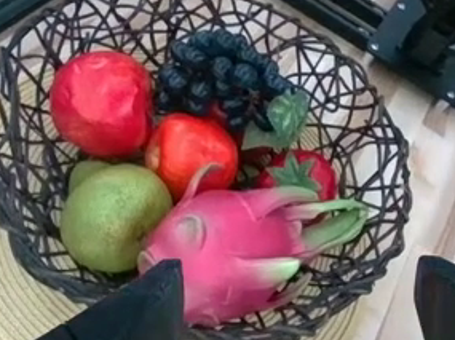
Sorting detections by x descending, would the red apple at (99, 93) come before or after an object sitting exactly at the image centre?
Answer:
After
If I want a cropped picture showing the green pear at (117, 205) without the dragon fruit at (235, 233), should I cut from the right or left side?
Answer:
Right
In the camera image, is it false that the red apple at (99, 93) isn't on the dragon fruit at (235, 233)'s left?
Answer:
Yes
